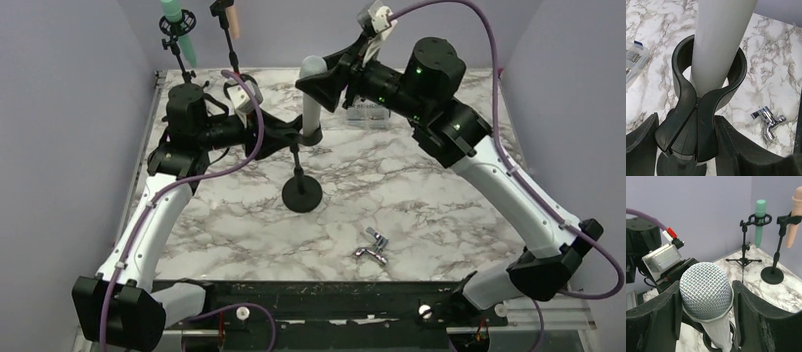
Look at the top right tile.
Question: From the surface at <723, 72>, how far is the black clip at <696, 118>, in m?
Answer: 0.041 m.

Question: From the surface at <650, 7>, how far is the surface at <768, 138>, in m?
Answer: 0.620 m.

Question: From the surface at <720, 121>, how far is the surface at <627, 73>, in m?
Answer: 0.457 m.

